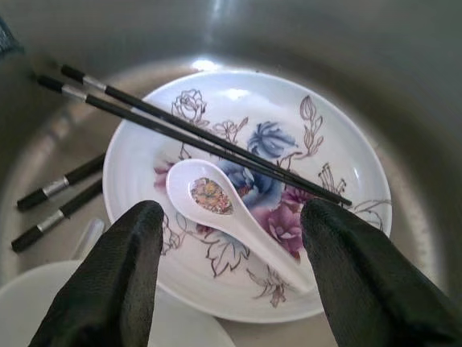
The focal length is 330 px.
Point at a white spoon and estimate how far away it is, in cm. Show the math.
Position in the image: (212, 197)
Edges: (174, 166), (300, 291)
Size in the image = √((300 - 174)² + (291 - 166)²) = 177 px
True size ≈ 11.2 cm
Distance from the camera = focal length · true size / size in the image = 330 · 11.2 / 177 = 20.9 cm
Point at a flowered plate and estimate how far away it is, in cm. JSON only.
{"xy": [309, 161], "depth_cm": 23.6}
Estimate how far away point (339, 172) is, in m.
0.229
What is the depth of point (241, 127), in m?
0.243
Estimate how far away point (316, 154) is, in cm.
23.7
